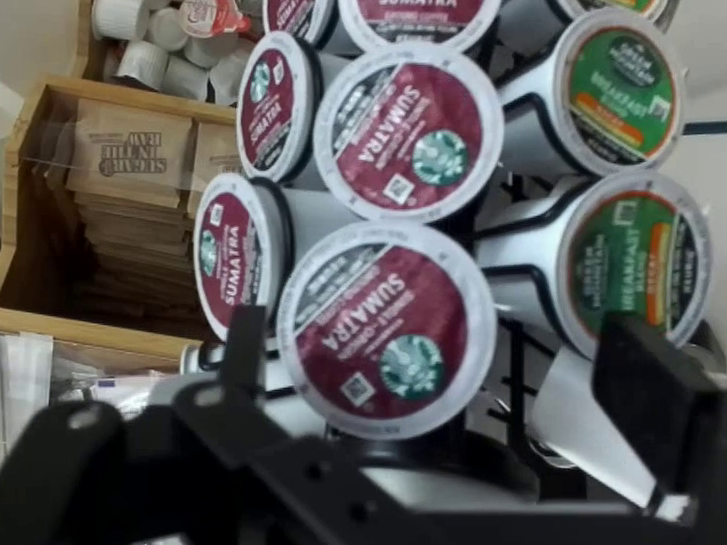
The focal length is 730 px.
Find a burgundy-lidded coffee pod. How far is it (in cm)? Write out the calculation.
Position in the image: (385, 333)
Edges: (387, 222), (387, 440)
Size in pixels = 440 − 222 = 218 px
Real size ≈ 5.2 cm
Depth = focal length × real size ÷ size in pixels = 730 × 5.2 ÷ 218 = 17.4 cm
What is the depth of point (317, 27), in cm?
23.0
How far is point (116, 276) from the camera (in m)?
0.478
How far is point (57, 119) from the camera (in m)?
0.399
